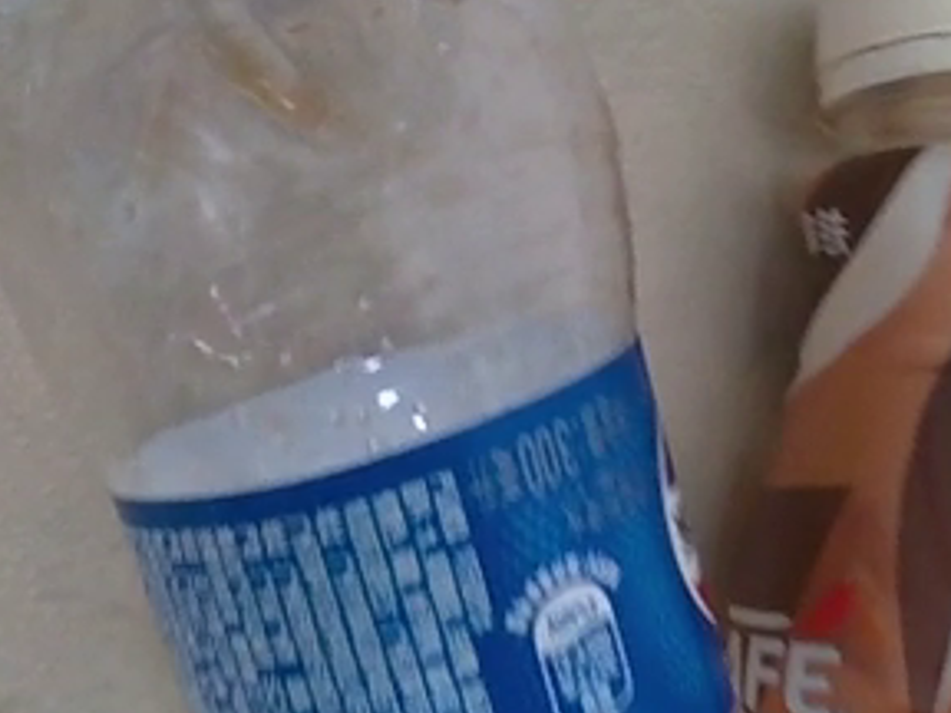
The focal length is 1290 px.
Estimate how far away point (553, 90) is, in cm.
12.2
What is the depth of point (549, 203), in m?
0.119
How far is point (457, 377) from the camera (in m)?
0.112
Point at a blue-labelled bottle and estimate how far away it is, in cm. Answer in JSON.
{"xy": [315, 199], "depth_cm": 11.6}
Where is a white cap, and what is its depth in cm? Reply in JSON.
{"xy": [949, 11], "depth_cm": 16.6}
